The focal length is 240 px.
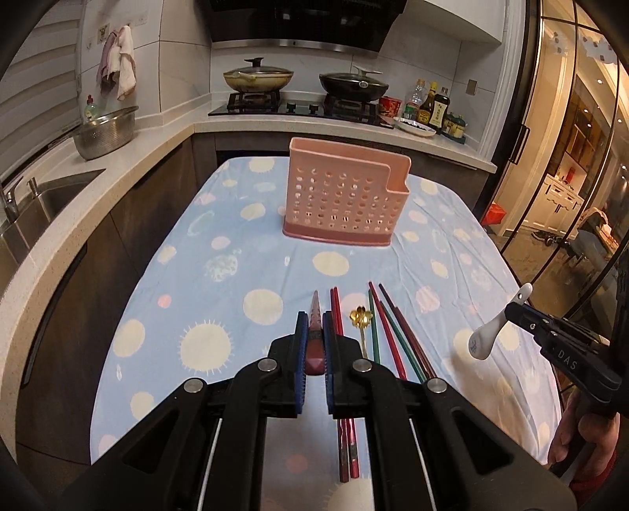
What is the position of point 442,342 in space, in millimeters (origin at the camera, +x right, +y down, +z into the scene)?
(168, 116, 273)

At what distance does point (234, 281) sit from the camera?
30.6cm

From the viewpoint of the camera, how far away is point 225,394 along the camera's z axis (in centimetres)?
6.8

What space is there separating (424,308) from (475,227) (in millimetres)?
348

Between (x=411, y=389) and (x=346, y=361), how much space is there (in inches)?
1.06

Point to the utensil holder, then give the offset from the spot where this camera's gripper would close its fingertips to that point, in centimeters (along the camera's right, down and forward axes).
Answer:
(346, 197), offset (4.5, -11.7, 20.4)

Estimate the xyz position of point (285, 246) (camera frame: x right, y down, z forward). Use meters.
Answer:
(-0.044, -0.013, 0.368)

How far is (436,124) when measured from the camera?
100.3cm

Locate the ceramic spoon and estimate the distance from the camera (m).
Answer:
(488, 338), 0.186 m

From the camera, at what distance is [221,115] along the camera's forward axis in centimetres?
77.6

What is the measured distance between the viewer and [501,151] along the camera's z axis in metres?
0.834

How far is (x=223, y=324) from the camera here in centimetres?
25.9

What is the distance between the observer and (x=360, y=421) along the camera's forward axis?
0.198 metres

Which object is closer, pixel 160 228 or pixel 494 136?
pixel 160 228

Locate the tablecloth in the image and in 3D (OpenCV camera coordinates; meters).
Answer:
(236, 275), at (-0.106, 0.028, 0.314)

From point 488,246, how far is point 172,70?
1.209 meters

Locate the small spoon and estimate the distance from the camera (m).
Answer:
[361, 317], 0.287 m

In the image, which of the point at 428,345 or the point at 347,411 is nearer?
the point at 347,411

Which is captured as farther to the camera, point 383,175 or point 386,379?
point 383,175

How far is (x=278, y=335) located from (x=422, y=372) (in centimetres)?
17.6

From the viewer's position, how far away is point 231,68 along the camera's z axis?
0.985 metres
